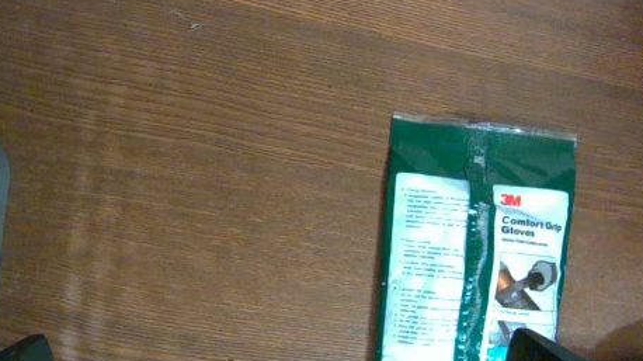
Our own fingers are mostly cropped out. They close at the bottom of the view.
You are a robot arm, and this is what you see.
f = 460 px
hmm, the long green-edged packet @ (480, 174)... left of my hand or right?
The answer is right.
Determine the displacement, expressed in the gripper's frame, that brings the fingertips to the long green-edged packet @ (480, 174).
Go 14.2 cm right, 5.8 cm down and 22.9 cm forward.
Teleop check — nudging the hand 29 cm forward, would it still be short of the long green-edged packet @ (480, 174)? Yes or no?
No.
